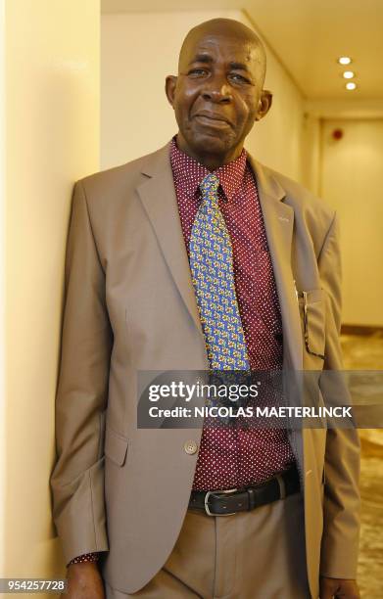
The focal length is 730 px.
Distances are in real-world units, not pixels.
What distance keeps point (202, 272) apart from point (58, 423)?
40 cm

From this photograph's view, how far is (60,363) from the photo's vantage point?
1435 mm

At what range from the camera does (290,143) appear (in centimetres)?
777

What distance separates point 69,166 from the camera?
1.46 meters

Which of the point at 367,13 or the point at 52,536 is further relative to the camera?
the point at 367,13

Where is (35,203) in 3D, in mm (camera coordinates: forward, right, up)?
(1251, -266, 164)

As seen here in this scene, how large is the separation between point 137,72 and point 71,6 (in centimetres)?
395

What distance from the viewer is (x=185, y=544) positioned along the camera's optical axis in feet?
4.71

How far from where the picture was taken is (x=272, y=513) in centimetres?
150

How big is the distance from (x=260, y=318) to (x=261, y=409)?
0.19 m

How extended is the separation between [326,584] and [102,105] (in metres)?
4.37

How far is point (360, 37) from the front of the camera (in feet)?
19.3

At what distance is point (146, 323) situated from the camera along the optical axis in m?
1.39

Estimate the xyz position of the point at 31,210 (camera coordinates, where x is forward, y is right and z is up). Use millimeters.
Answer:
(1233, -268, 149)

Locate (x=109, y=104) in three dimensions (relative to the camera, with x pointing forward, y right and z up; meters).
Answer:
(5.32, -0.60, 1.42)

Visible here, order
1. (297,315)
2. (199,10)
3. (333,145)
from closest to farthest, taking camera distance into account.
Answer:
1. (297,315)
2. (199,10)
3. (333,145)

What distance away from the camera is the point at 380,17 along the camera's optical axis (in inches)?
207

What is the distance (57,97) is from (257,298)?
0.55 metres

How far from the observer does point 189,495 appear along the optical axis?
138 cm

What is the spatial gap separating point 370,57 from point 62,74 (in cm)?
586

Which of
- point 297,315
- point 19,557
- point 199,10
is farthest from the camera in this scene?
point 199,10

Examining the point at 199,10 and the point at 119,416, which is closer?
the point at 119,416

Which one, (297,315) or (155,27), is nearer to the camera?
(297,315)
